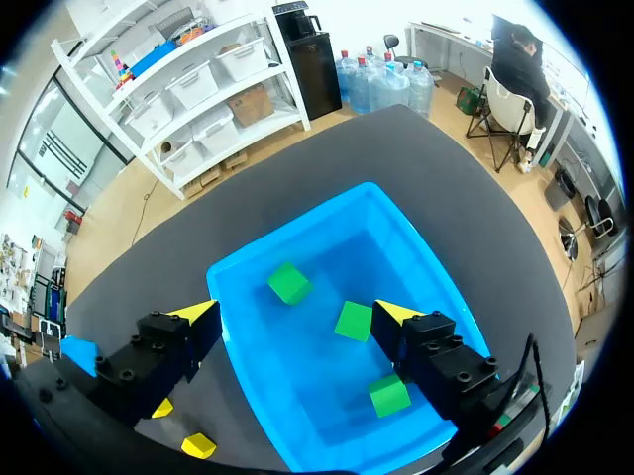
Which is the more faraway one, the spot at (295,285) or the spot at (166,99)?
The spot at (166,99) is farther.

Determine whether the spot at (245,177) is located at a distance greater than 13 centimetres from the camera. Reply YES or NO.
YES

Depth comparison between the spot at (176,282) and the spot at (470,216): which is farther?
Probably the spot at (176,282).

